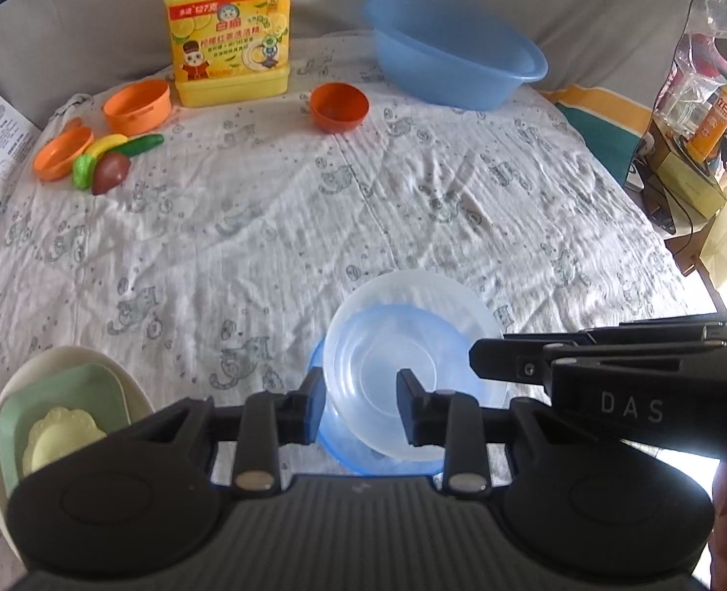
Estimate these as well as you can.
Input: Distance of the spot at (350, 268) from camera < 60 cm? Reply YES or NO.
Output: YES
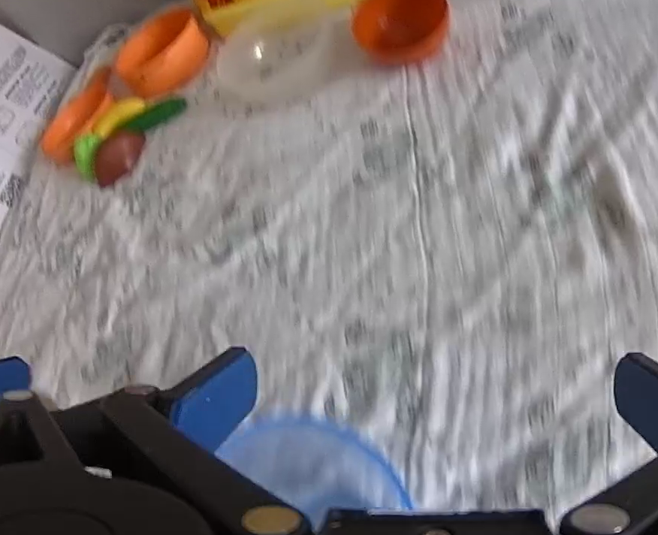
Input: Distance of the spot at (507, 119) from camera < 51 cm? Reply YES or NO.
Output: YES
